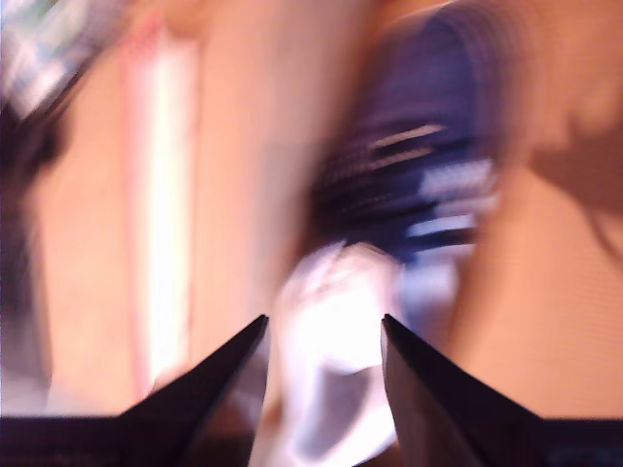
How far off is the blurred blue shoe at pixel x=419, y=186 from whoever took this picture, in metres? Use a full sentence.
From the viewpoint of this photo, the blurred blue shoe at pixel x=419, y=186 is 0.275m away.

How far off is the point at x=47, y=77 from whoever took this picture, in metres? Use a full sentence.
From the viewpoint of this photo, the point at x=47, y=77 is 0.476m away.

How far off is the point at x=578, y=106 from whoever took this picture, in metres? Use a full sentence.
From the viewpoint of this photo, the point at x=578, y=106 is 0.237m away.

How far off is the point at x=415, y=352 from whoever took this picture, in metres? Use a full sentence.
From the viewpoint of this photo, the point at x=415, y=352 is 0.105m away.

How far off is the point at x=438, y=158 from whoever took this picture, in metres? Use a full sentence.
From the viewpoint of this photo, the point at x=438, y=158 is 0.271m away.

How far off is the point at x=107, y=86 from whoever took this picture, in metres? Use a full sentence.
From the viewpoint of this photo, the point at x=107, y=86 is 0.474m away.

